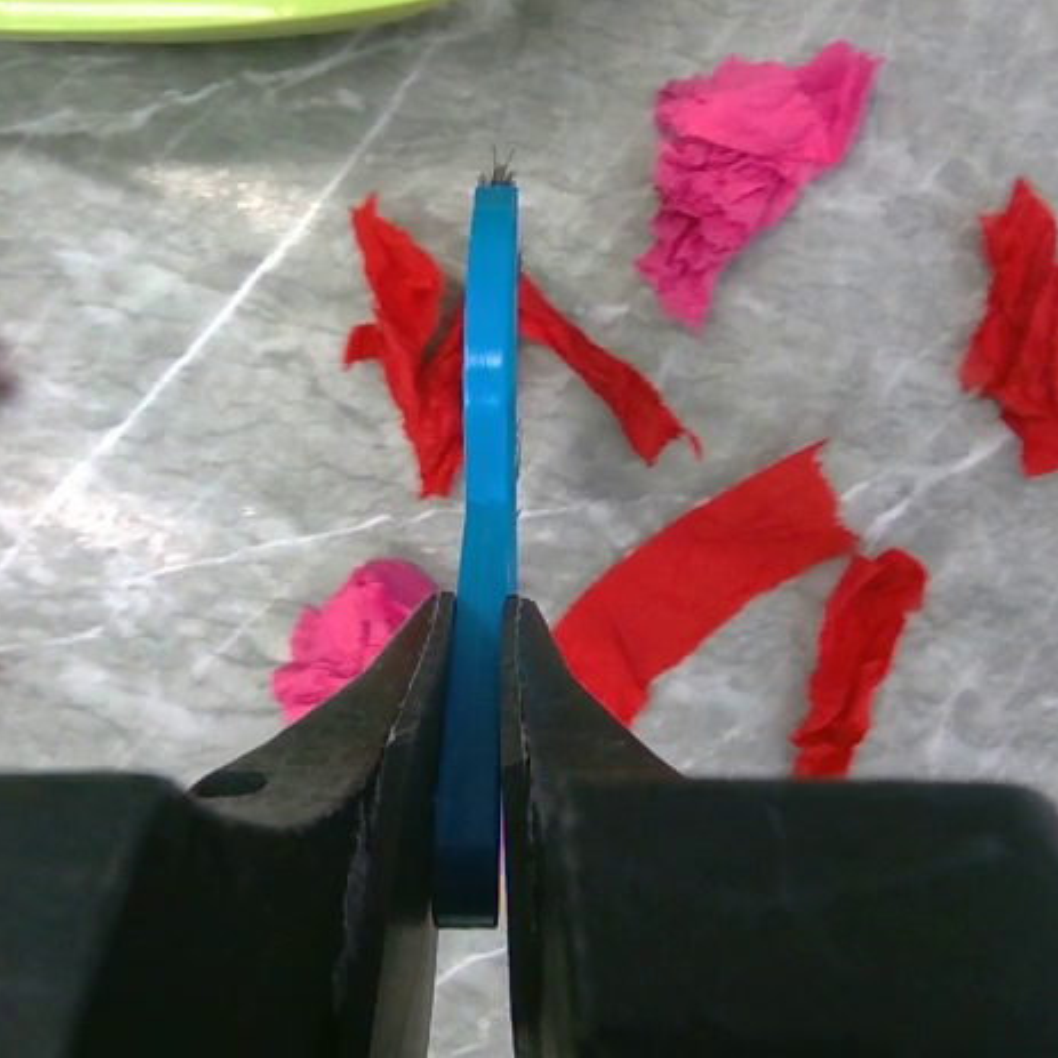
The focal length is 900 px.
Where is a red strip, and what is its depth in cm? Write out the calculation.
Pixel: (759, 533)
Endpoints: (672, 527), (738, 612)
Size in pixels = √((738 − 672)² + (612 − 527)²) = 108 px
Real size ≈ 3.9 cm
Distance = focal length × real size / size in pixels = 900 × 3.9 / 108 = 32.5 cm
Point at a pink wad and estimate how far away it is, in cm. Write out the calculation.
Pixel: (750, 131)
Endpoints: (661, 94), (794, 203)
Size in pixels = √((794 − 661)² + (203 − 94)²) = 172 px
Real size ≈ 5.4 cm
Distance = focal length × real size / size in pixels = 900 × 5.4 / 172 = 28.3 cm
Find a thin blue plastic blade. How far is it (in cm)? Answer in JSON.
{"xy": [465, 839], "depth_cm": 4.1}
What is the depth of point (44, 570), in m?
0.302
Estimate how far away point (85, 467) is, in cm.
29.7
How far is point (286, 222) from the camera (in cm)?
28.7
